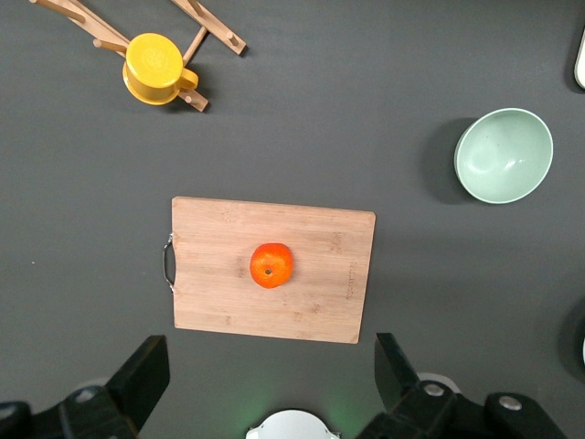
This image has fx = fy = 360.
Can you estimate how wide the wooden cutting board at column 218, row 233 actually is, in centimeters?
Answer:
32.8 centimeters
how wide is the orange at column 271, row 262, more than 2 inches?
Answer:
Yep
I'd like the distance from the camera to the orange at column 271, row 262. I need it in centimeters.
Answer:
54.3 centimeters
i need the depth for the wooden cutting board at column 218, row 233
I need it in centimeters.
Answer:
59.3 centimeters
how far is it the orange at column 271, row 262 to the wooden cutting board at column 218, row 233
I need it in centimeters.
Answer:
11.3 centimeters
